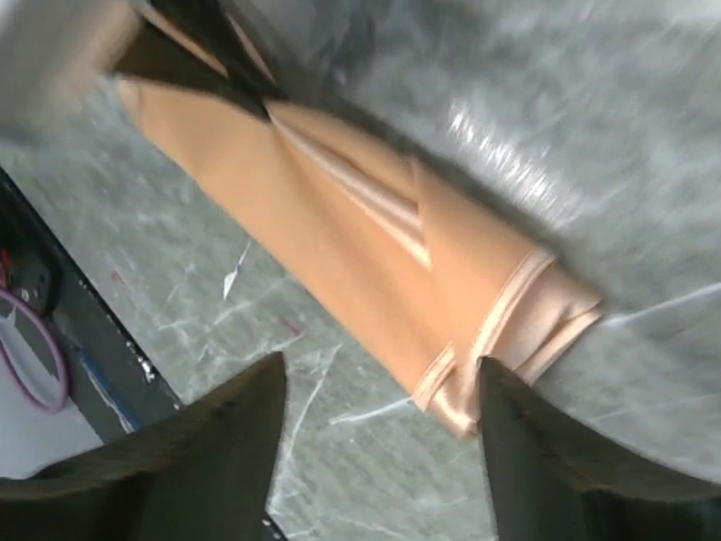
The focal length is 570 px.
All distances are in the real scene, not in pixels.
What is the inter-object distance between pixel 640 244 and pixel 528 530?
13.3cm

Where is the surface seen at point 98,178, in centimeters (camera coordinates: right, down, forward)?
(-17.4, -6.1, 39.6)

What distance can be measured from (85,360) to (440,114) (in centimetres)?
37.0

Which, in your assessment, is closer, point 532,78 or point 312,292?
point 532,78

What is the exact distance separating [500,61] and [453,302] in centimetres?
8.9

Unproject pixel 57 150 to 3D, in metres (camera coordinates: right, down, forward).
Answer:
(-0.214, -0.084, 0.422)

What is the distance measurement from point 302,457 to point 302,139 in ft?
0.602

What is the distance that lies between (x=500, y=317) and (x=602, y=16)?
10.3cm

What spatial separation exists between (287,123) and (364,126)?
3.3cm

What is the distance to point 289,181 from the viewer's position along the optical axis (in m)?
0.259

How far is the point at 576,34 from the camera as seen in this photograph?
0.617 feet

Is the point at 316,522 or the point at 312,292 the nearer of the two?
the point at 312,292

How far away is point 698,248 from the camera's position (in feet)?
0.582

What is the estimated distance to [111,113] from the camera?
36.8cm

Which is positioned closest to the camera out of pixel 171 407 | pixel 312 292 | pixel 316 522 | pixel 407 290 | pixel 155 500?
pixel 155 500

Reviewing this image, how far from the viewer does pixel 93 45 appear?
0.351 feet

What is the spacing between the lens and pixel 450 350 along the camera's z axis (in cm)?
22.2

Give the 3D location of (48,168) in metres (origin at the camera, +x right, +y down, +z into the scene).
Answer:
(-0.227, -0.074, 0.436)

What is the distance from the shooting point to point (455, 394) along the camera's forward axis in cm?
22.3

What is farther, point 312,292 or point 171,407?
point 171,407

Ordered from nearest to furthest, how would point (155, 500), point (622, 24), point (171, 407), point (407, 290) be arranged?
point (155, 500) → point (622, 24) → point (407, 290) → point (171, 407)

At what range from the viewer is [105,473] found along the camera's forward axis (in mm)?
75

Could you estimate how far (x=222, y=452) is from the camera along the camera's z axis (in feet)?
0.319
